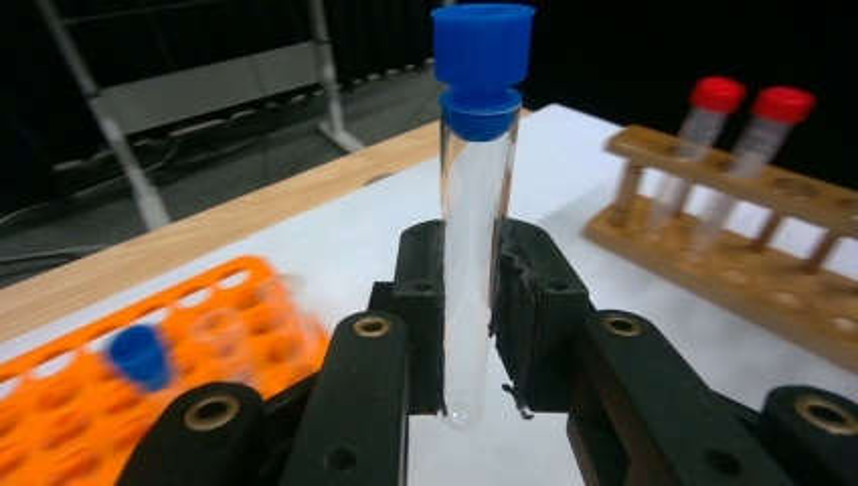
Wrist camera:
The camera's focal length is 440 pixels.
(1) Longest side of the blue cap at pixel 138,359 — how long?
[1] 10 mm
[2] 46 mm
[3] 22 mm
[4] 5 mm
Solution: 3
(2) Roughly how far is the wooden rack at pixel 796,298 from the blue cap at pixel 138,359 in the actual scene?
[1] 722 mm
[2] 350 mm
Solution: 2
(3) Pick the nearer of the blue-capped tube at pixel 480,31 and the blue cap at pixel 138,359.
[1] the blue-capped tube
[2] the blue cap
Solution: 1
